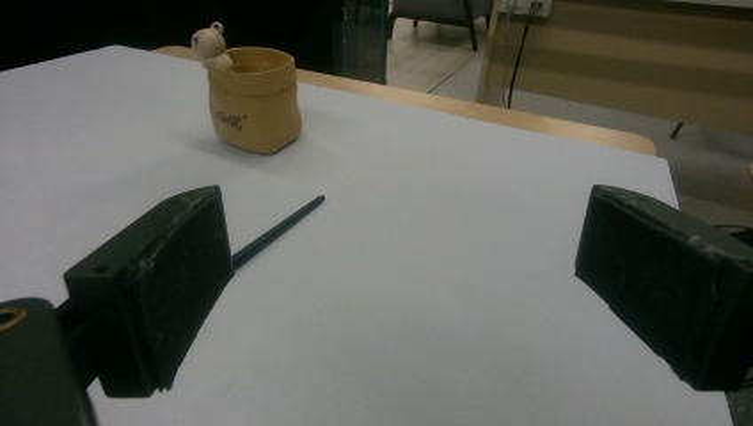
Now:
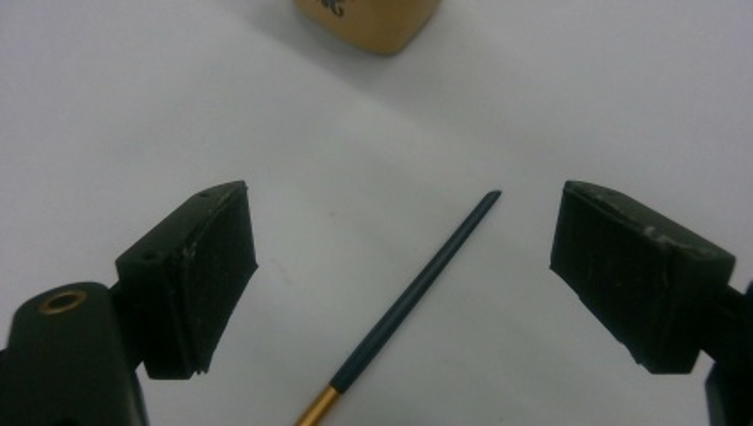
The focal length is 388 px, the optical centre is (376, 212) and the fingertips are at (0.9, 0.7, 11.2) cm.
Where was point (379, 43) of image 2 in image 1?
[262, 147]
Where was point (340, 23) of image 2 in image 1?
[240, 136]
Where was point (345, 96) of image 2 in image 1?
[242, 170]
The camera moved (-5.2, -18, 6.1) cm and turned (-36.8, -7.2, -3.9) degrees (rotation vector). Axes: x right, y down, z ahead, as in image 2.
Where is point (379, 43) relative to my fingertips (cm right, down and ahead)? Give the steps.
Match in image 1: (262, 147)
Lens distortion: small
Without the rotation = (262, 147) rotated by (36.8, 7.2, 3.9) degrees = (296, -195)
Parallax in y = -195 - 43 = -238 px
Pixels from centre = -195 - 212 = -407 px
Depth = (focal length * move down - pixels from centre * move ahead) / parallax = (388 * (-18) - (-407) * 6.1) / (-238) = (-6984 - (-2482.7)) / (-238) = -4501.3 / (-238) = 18.9 cm
Right of the camera = (x - centre x) * depth / focal length = (379 - 376) * 18.9 / 388 = 0.1 cm
Down from the camera = (y - centre y) * depth / focal length = (43 - 212) * 18.9 / 388 = -8.2 cm
From the fingertips = (right, down, depth) - fingertips = (0.1, -8.2, 18.9) - (0.9, 0.7, 11.2) = (-0.8, -8.9, 7.7) cm
Would closing now pinch that exact spot? no
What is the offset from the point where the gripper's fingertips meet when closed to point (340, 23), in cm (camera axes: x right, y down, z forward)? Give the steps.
Match in image 1: (240, 136)
Lens distortion: small
Without the rotation = (240, 136) rotated by (36.8, 7.2, 3.9) degrees = (264, -217)
Parallax in y = -217 - 23 = -240 px
Pixels from centre = -217 - 212 = -429 px
Depth = (focal length * move down - pixels from centre * move ahead) / parallax = (388 * (-18) - (-429) * 6.1) / (-240) = (-6984 - (-2616.9)) / (-240) = -4367.1 / (-240) = 18.2 cm
Right of the camera = (x - centre x) * depth / focal length = (340 - 376) * 18.2 / 388 = -1.7 cm
Down from the camera = (y - centre y) * depth / focal length = (23 - 212) * 18.2 / 388 = -8.9 cm
From the fingertips = (right, down, depth) - fingertips = (-1.7, -8.9, 18.2) - (0.9, 0.7, 11.2) = (-2.6, -9.6, 7.0) cm
Would closing now pinch that exact spot? no
